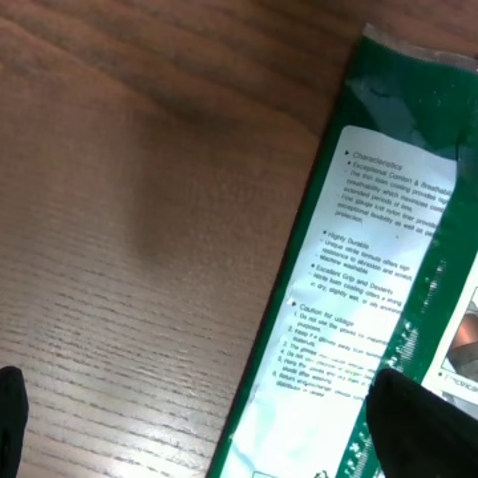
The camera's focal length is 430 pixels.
In the approach direction, what's the distance between the fingertips and the packet at x=454, y=223? I need it in cm. Digits only.
Answer: 9.2
Checking alignment with the packet at x=454, y=223: does the arm go left or right?
Answer: right
